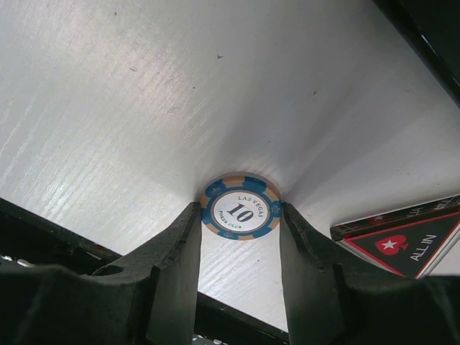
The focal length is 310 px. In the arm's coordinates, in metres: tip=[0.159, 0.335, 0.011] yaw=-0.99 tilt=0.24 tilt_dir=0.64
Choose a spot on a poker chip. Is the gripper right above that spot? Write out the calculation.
Poker chip: pixel (239, 200)
Where the gripper would land: (242, 207)
Offset right in the image: about -0.001 m
Offset up in the image: about 0.007 m
Image right, in the arm's axes = (cos(yaw), sin(yaw)) = (cos(-0.99), sin(-0.99)) = (0.549, -0.836)
Image up, in the arm's axes = (-sin(yaw), cos(yaw)) = (0.836, 0.549)
Move = offset right * image right + offset up * image up = -0.001 * (0.549, -0.836) + 0.007 * (0.836, 0.549) = (0.005, 0.005) m
New position = tip + move = (0.159, 0.335) + (0.005, 0.005) = (0.164, 0.340) m
Distance to move = sqrt(0.005^2 + 0.005^2) = 0.007 m
Lined up (within 0.02 m)? 0.007 < 0.02, so yes
